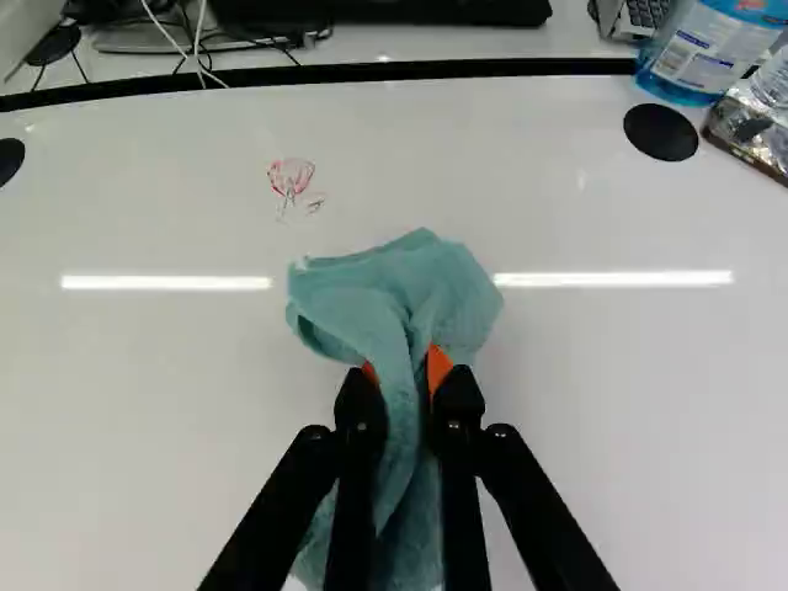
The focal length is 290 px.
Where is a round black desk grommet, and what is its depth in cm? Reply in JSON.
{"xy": [658, 129], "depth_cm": 34.6}
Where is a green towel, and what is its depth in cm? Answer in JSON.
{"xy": [431, 283], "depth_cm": 16.5}
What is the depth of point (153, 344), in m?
0.274
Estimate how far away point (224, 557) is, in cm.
8.2
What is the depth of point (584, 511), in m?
0.232
